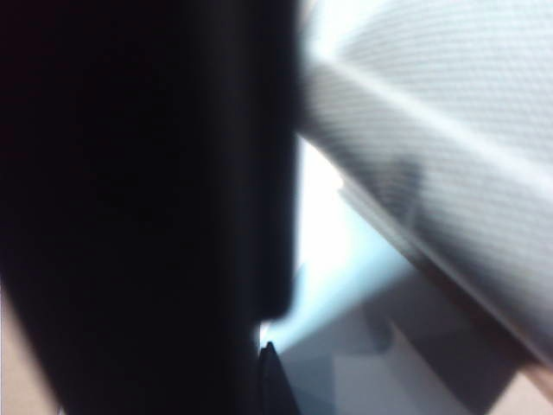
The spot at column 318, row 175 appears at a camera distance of 9.8 centimetres.
